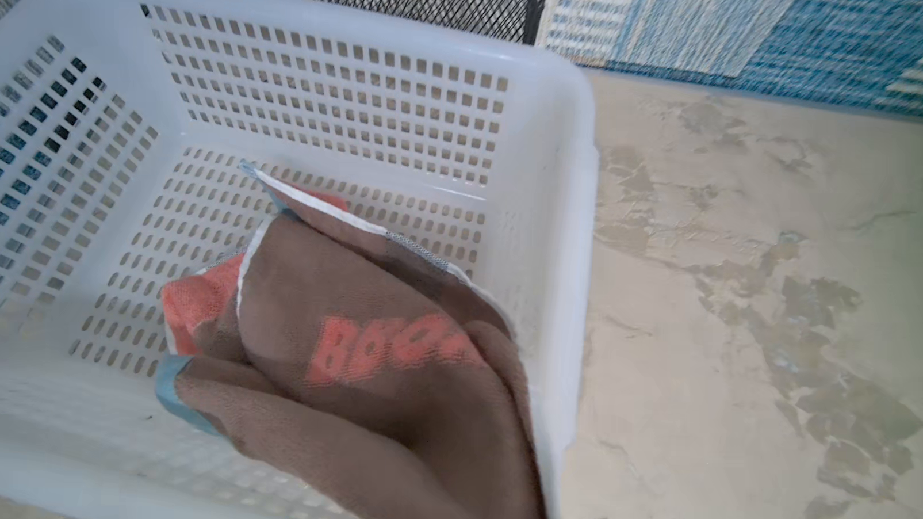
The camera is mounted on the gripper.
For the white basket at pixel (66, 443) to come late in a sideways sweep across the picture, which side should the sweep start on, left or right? right
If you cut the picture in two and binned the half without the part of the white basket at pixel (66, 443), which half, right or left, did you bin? right
